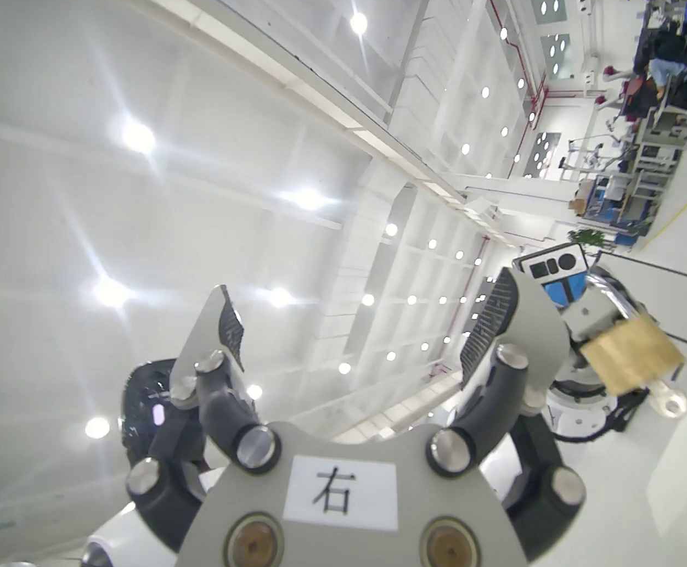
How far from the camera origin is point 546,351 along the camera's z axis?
0.084 meters

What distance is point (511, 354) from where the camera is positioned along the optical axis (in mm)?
79

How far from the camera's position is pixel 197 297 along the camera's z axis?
3.000 meters

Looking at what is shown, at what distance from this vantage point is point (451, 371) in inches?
322.09
